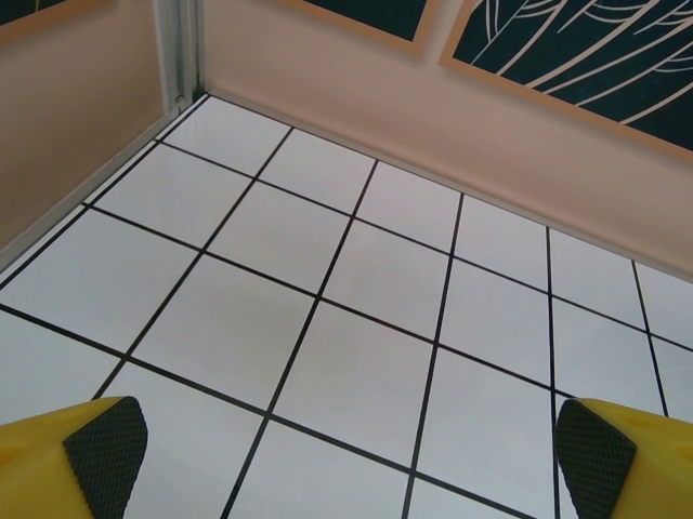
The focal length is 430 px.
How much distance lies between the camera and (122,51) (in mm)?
384

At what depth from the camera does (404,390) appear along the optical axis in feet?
1.007

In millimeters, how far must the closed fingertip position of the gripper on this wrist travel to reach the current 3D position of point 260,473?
190

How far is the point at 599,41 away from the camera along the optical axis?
368 mm

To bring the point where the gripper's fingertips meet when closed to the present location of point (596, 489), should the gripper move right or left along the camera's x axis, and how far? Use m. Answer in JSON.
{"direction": "right", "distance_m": 0.046}

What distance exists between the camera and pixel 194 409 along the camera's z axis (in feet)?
0.874

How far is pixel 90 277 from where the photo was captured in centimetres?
30.6

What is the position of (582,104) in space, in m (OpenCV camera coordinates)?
(0.228, -0.152, 0.408)

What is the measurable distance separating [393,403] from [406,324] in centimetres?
6.8

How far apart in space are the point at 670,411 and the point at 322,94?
44.7cm

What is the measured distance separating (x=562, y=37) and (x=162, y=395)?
430mm

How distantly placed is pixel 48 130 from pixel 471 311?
1.223 feet

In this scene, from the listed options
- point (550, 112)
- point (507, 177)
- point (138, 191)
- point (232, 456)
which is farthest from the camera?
point (507, 177)

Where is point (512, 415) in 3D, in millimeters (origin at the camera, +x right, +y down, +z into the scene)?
(124, 113, 314)

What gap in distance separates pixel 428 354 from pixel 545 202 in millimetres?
266

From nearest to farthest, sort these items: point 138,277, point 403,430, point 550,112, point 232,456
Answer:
point 232,456 → point 403,430 → point 138,277 → point 550,112

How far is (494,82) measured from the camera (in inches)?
16.46

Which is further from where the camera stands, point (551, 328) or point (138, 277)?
point (551, 328)

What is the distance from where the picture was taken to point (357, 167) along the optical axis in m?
0.455

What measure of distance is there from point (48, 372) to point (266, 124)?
0.314 m

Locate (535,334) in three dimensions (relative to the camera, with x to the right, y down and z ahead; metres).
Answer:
(0.164, 0.063, 0.367)

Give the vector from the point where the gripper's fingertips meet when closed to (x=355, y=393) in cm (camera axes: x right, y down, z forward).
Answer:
(0.6, 5.7, 20.4)

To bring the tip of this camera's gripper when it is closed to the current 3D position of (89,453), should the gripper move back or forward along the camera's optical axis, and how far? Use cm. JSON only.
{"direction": "back", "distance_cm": 1.8}

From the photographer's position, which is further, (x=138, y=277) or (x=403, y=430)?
(x=138, y=277)

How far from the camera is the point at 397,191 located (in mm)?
444

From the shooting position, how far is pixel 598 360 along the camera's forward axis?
0.365 m
